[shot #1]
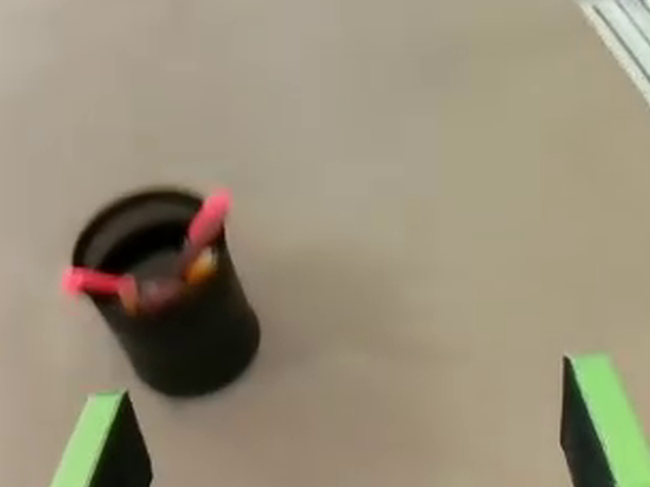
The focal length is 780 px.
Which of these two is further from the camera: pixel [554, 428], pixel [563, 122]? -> pixel [563, 122]
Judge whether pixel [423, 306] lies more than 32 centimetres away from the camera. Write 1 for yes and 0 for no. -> 1
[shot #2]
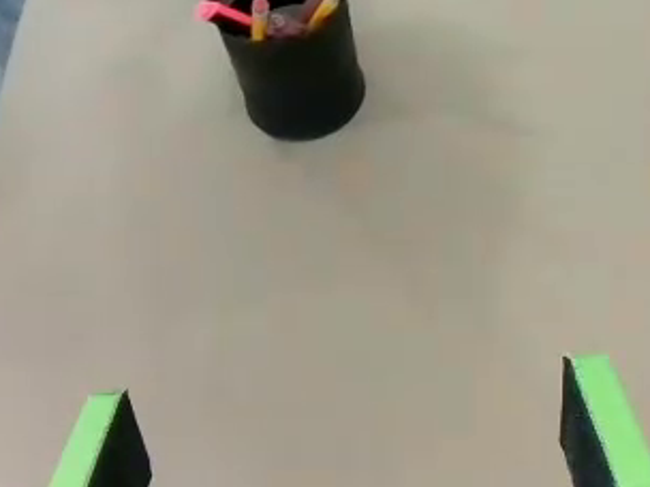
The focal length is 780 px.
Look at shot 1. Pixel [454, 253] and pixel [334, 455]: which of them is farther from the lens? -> pixel [454, 253]
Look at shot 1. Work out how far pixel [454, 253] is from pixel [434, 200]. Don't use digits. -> five centimetres
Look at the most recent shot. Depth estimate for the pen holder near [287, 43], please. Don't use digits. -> forty-two centimetres
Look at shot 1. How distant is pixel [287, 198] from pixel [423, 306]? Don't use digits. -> thirteen centimetres
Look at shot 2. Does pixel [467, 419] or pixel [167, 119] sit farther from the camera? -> pixel [167, 119]
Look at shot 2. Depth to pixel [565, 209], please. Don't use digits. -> forty-five centimetres
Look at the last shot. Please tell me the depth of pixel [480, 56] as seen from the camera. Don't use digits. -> fifty-one centimetres
